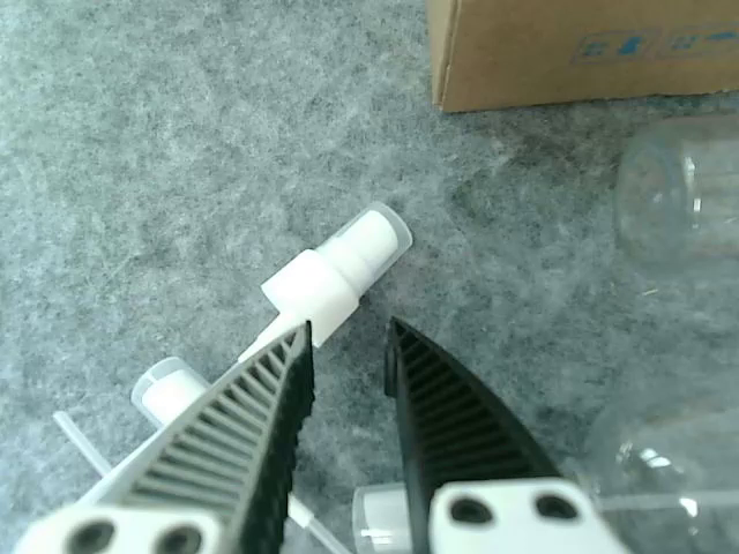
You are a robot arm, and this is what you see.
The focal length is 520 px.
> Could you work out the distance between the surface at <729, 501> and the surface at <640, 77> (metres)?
0.110 metres
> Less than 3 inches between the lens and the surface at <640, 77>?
Nope
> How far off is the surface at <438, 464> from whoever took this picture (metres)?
0.084 metres
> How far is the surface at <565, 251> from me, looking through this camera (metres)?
0.143 metres
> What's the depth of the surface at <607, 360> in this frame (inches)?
5.4 inches
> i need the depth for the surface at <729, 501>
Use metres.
0.127 metres
